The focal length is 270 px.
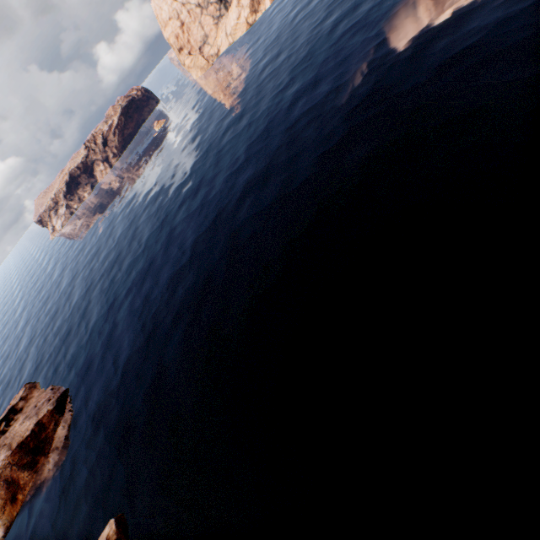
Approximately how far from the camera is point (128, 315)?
45656mm

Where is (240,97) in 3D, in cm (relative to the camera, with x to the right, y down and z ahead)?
(-738, -4250, 6650)

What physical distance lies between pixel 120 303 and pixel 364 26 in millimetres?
63471

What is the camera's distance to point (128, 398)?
3416cm

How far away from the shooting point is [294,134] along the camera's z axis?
40.9 metres

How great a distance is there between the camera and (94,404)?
3841 cm

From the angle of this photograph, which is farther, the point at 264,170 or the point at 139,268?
the point at 139,268

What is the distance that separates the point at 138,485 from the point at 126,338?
69.3ft

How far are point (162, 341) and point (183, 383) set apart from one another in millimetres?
8537

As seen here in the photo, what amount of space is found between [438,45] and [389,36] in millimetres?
10483

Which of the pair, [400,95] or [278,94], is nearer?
[400,95]

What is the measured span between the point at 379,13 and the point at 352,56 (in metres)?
9.08

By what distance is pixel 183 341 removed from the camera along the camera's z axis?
32.9 m

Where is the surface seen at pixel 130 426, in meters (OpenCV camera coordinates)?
(-16.19, 18.15, 31.31)

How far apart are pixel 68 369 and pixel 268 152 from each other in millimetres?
53044

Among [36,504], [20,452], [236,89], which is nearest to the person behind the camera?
[36,504]

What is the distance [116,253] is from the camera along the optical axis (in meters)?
66.7

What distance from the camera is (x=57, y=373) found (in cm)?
5234

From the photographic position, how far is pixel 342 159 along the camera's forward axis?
103 feet

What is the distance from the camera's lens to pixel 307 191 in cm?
3234

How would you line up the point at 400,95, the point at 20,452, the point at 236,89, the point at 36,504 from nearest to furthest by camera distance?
1. the point at 400,95
2. the point at 36,504
3. the point at 20,452
4. the point at 236,89

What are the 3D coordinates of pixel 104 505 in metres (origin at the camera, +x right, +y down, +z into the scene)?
(-17.04, 24.24, 27.75)

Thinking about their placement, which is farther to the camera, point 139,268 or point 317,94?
point 139,268
